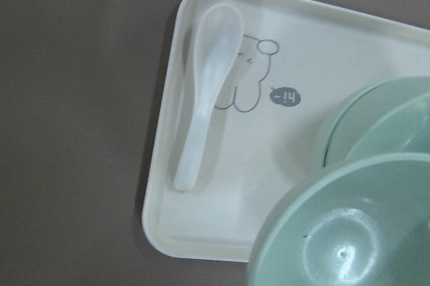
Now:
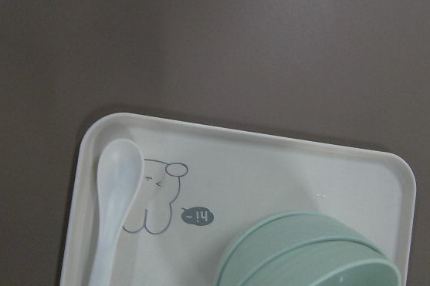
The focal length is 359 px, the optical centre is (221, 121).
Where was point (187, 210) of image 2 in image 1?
[276, 89]
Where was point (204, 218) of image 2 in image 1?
[292, 99]
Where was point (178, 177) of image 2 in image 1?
[269, 55]
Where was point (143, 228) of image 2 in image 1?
[232, 105]
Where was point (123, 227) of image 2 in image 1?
[217, 99]
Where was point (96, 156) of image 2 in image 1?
[191, 25]
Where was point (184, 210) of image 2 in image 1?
[272, 90]
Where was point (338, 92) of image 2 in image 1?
out of view
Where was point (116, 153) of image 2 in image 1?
[215, 19]
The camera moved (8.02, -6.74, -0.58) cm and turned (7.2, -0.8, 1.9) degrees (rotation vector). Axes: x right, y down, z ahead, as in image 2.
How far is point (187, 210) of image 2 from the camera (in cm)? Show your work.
Match in image 1: (276, 89)
Lens distortion: small
With the camera's turn undone = (276, 89) rotated by (-7.2, 0.8, -1.9) degrees = (281, 132)
Parallax in x = 281 - 187 = 94 px
Pixels from centre = 281 - 221 = 60 px
Depth = (focal length · move right - pixels from centre · move ahead) / parallax = (359 · 8.02 - 60 · (-0.58)) / 94 = (2879.18 - (-34.8)) / 94 = 2913.98 / 94 = 31.0 cm
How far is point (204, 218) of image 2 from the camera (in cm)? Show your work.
Match in image 1: (292, 99)
Lens distortion: small
With the camera's turn undone = (292, 99) rotated by (-7.2, 0.8, -1.9) degrees = (297, 142)
Parallax in x = 297 - 204 = 93 px
Pixels from centre = 297 - 221 = 76 px
Depth = (focal length · move right - pixels from centre · move ahead) / parallax = (359 · 8.02 - 76 · (-0.58)) / 93 = (2879.18 - (-44.08)) / 93 = 2923.26 / 93 = 31.4 cm
